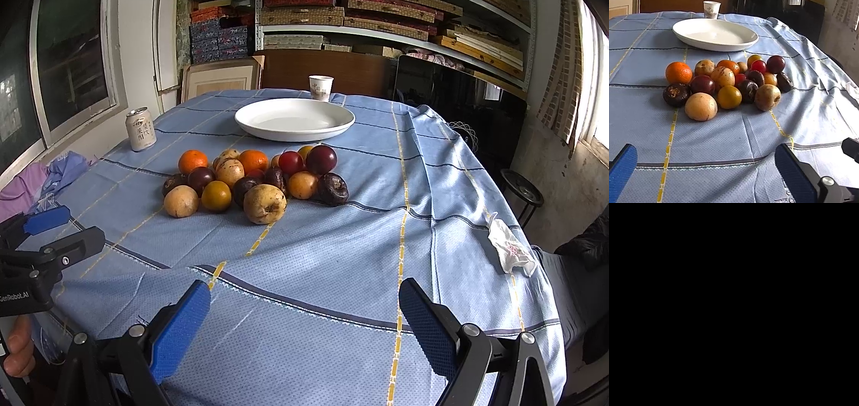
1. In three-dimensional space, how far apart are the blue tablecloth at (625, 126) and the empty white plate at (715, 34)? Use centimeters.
approx. 42.3 cm
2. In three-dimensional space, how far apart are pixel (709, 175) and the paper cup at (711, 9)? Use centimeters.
approx. 63.9 cm
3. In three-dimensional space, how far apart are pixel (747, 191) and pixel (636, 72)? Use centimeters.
approx. 30.1 cm
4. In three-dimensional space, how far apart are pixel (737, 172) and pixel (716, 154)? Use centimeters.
approx. 3.4 cm
